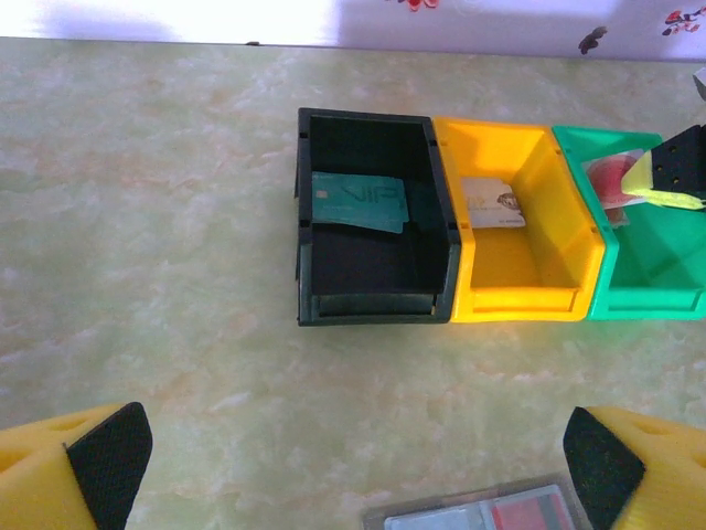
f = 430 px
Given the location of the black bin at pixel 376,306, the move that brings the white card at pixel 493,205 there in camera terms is 124 mm left, 91 mm down and 105 mm back.
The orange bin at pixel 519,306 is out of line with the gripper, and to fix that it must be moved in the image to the left.
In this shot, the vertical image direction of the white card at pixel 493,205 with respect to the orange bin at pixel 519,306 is up.
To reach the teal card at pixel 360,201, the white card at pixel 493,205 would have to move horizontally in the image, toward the left.
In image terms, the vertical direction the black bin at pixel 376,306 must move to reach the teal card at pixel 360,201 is up.
